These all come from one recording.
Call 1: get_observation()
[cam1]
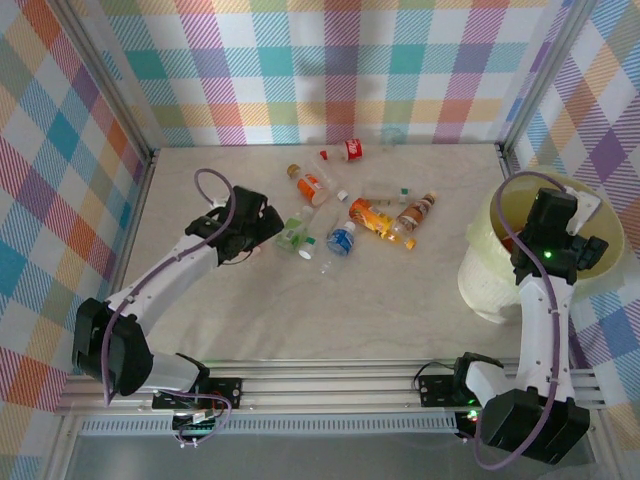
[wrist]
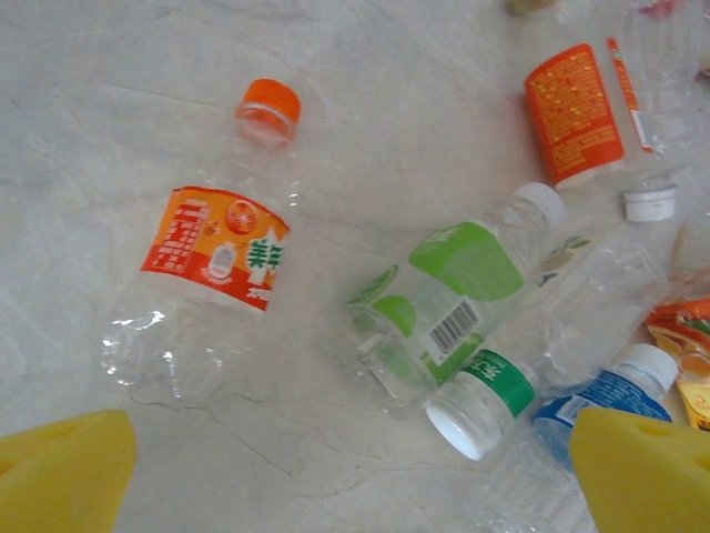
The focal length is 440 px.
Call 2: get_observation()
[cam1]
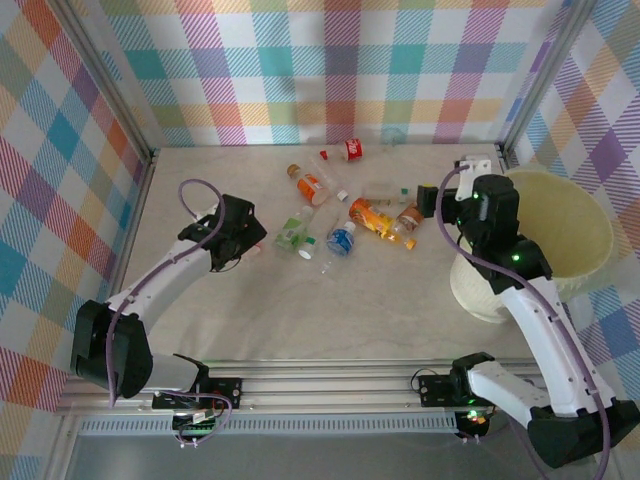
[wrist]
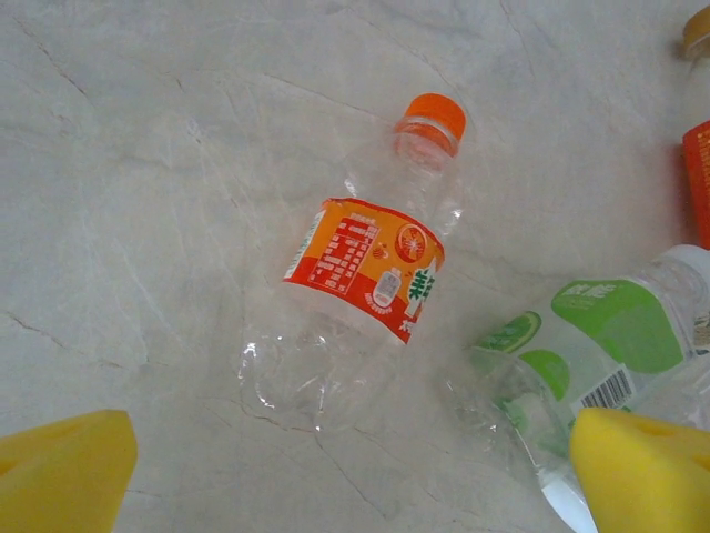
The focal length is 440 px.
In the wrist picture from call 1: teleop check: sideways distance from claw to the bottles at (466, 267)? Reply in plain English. 5.8 cm to the right to line up with the bottles at (466, 267).
